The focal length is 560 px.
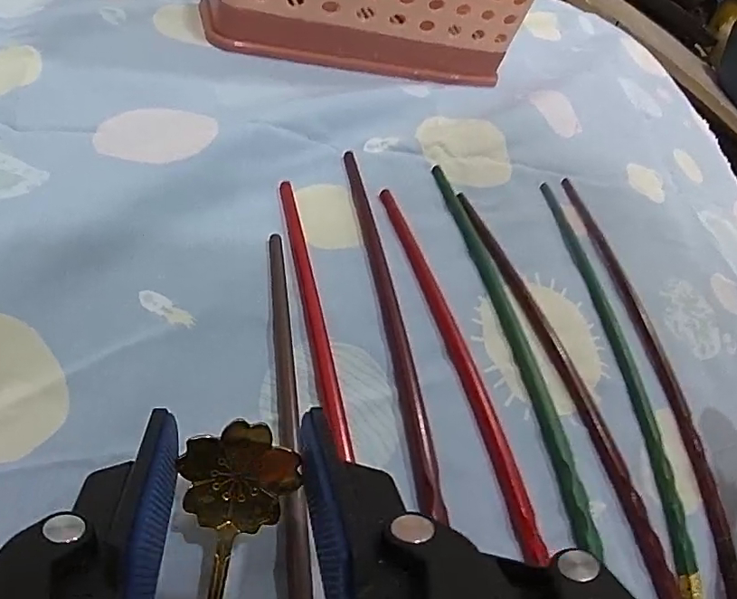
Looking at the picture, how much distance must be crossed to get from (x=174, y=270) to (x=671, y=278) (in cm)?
26.3

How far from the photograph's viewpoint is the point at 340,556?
80 millimetres

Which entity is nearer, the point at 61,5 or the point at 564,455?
the point at 564,455

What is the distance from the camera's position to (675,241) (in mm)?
307

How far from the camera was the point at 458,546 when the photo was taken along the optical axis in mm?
79

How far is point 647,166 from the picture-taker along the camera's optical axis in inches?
13.60

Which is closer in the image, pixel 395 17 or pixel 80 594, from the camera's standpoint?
pixel 80 594

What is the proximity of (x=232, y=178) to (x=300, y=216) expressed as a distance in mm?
30

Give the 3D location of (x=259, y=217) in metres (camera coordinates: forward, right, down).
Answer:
(0.201, -0.040, -0.030)

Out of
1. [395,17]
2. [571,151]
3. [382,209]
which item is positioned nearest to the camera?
[382,209]

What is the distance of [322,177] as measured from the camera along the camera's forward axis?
0.742 ft

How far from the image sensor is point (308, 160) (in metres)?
0.228

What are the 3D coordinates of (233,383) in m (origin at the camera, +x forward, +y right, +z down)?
(0.161, -0.039, 0.025)

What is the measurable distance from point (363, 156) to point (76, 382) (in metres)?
0.157

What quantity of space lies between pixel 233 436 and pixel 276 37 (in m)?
0.217

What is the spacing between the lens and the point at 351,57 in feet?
0.925

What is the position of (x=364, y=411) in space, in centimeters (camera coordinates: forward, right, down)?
(17.3, 0.0, 3.5)

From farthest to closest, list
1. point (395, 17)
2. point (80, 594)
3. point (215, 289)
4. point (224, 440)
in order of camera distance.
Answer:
1. point (395, 17)
2. point (215, 289)
3. point (224, 440)
4. point (80, 594)

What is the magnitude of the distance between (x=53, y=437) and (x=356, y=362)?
0.318 feet

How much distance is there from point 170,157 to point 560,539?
0.199 metres

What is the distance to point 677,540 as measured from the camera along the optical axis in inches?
7.38

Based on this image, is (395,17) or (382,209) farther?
(395,17)

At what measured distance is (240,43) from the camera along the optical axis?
0.258 metres
